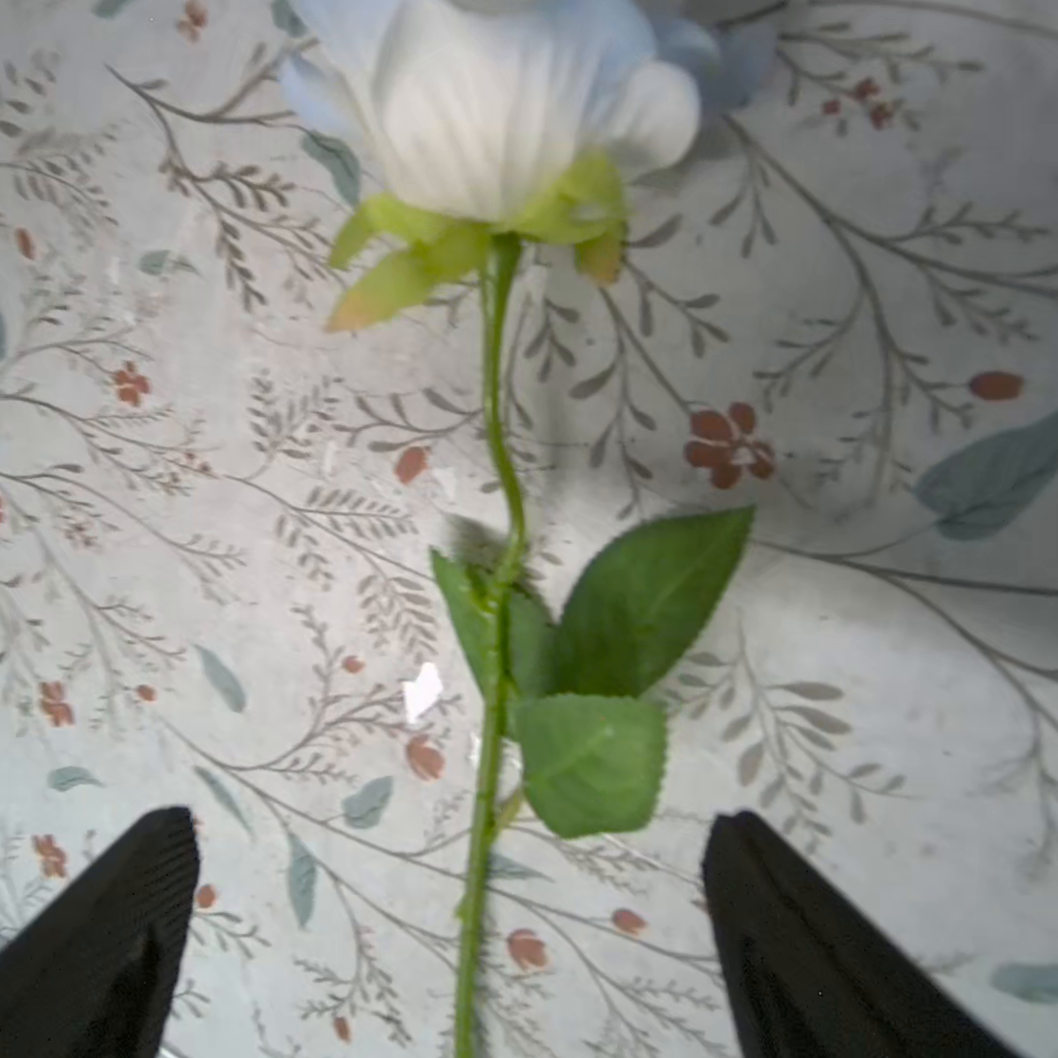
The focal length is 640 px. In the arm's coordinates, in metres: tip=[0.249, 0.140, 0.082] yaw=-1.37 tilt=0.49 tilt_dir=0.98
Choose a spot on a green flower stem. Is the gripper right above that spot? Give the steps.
Green flower stem: at (512, 551)
Spot straight below the gripper: (556, 665)
Error right in the picture: about -0.012 m
Error up in the picture: about 0.025 m
Picture right, in the arm's axes = (cos(yaw), sin(yaw)) = (cos(-1.37), sin(-1.37)) = (0.199, -0.980)
Picture up, in the arm's axes = (-sin(yaw), cos(yaw)) = (0.980, 0.199)
Move = error right * picture right + error up * picture up = -0.012 * (0.199, -0.980) + 0.025 * (0.980, 0.199) = (0.022, 0.017) m
Goal = tip + move = (0.249, 0.140) + (0.022, 0.017) = (0.271, 0.157) m
Length of the move = sqrt(0.022^2 + 0.017^2) = 0.028 m
Lined up (within 0.02 m)? 0.028 >= 0.02, so no
